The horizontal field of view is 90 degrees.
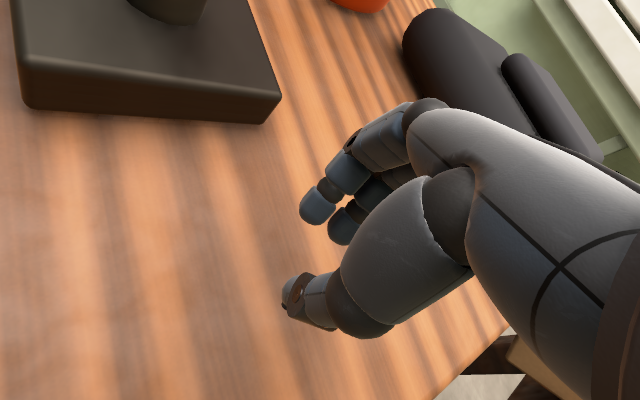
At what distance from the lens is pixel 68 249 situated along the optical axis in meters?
0.16

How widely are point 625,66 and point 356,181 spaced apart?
9.402ft

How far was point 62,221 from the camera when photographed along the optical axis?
16.3 cm

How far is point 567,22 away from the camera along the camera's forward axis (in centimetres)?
233.9

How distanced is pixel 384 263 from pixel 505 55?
613mm

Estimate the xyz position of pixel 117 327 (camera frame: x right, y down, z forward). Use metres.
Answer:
(-0.100, 0.063, 0.158)

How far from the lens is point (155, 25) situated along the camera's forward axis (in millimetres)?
198

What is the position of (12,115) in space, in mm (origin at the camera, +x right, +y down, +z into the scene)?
(-163, -45, 170)

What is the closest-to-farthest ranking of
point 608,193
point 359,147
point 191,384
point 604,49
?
point 608,193 < point 359,147 < point 191,384 < point 604,49

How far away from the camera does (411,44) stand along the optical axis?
46.1 cm

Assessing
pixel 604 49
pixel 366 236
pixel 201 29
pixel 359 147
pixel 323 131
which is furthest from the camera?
pixel 604 49

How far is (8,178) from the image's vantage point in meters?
0.16

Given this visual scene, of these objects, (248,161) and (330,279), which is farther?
(248,161)

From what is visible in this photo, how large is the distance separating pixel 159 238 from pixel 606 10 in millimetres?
3037

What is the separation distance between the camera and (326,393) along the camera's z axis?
206 millimetres

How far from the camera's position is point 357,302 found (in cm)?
8.5

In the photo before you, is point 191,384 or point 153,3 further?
point 153,3

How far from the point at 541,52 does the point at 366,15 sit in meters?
3.01

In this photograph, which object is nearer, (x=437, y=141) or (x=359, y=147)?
(x=437, y=141)

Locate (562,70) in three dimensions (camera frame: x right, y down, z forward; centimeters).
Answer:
(198.0, -105.7, 261.0)

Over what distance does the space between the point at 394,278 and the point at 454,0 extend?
395.3 cm

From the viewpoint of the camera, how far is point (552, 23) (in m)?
2.41

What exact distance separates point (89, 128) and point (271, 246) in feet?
0.43
